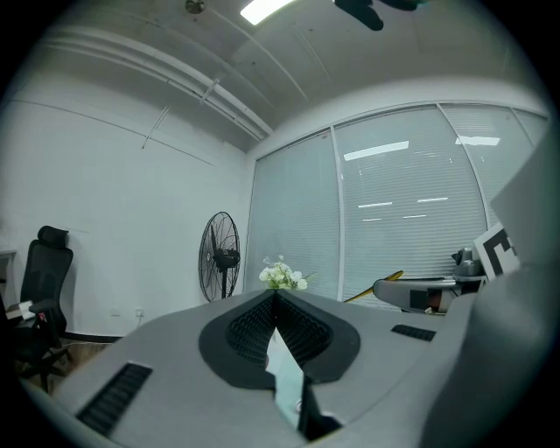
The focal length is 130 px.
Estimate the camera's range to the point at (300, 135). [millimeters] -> 1347 mm.
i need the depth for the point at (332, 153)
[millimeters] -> 1100 mm.
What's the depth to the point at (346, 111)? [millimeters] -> 1044 mm.
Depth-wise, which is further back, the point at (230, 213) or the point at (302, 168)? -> The point at (230, 213).
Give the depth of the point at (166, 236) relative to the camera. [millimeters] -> 1107 mm.
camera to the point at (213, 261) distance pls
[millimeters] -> 1055 mm.
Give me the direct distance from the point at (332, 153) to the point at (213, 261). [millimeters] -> 1453 mm.
